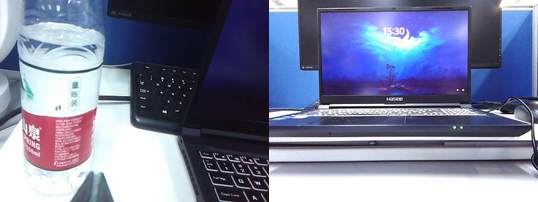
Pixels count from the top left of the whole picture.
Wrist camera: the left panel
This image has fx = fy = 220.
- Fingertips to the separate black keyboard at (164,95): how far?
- 27 cm
